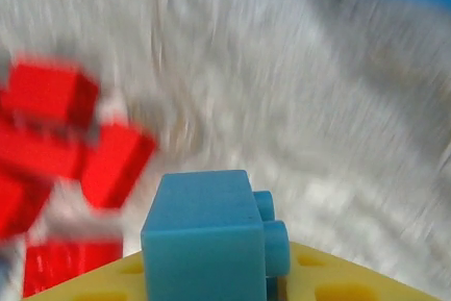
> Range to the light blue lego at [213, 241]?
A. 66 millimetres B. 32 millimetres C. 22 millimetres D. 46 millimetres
A
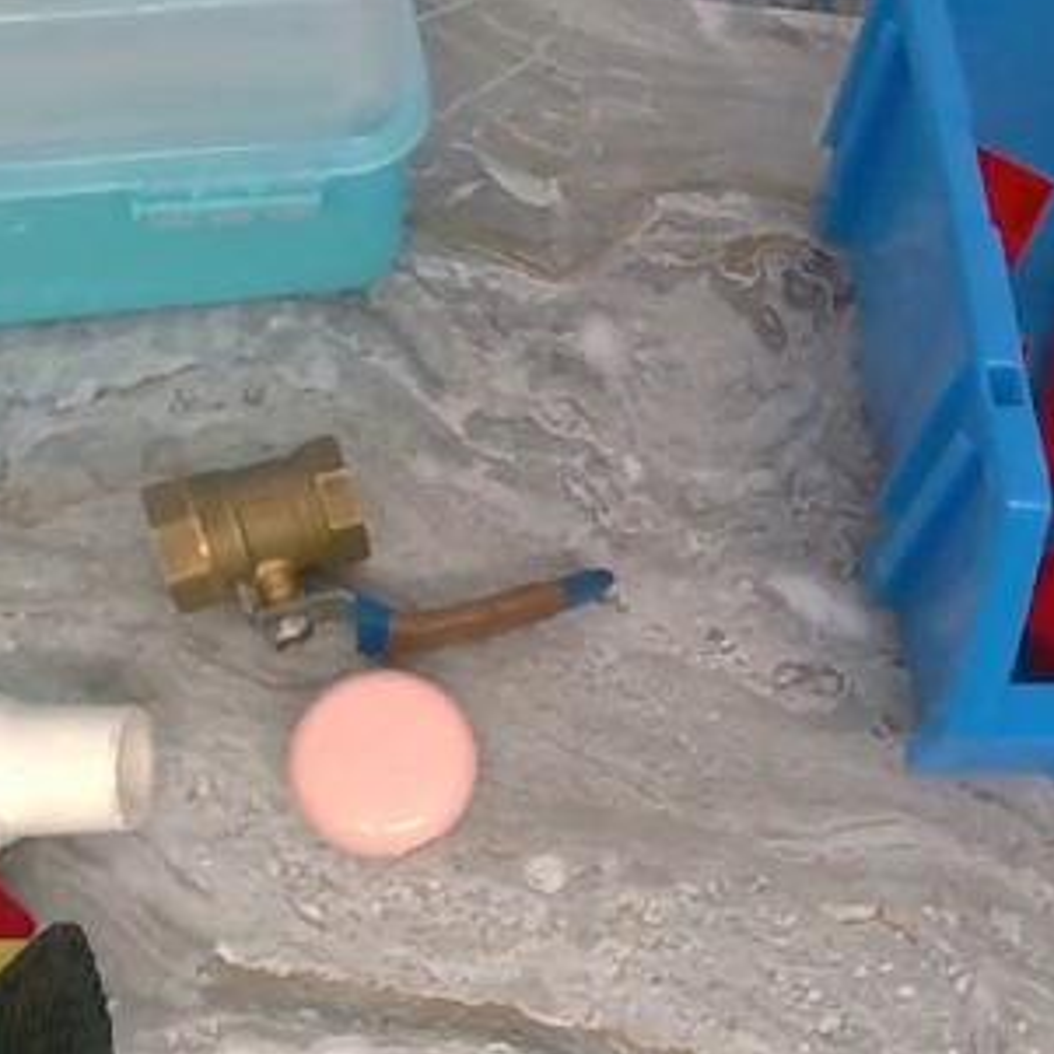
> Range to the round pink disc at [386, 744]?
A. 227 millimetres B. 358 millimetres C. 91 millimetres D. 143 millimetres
B
